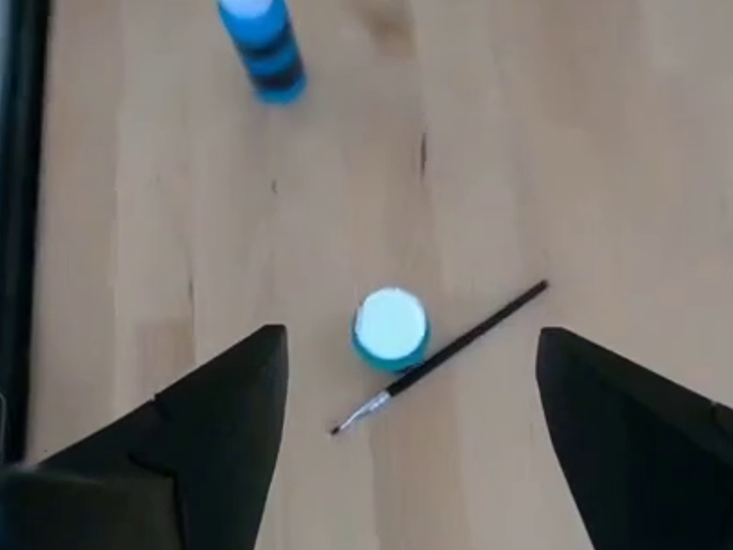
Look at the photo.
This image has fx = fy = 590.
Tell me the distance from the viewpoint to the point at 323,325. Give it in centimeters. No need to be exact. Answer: roughly 33 centimetres
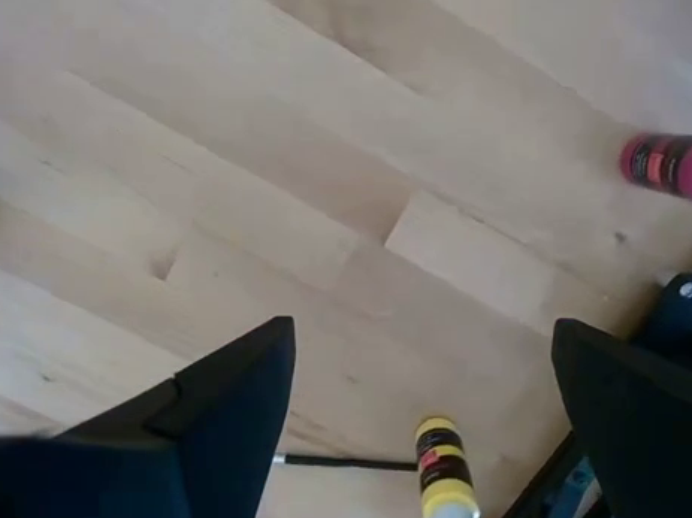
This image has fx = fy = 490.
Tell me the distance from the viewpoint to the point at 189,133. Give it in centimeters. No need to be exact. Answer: roughly 31 centimetres
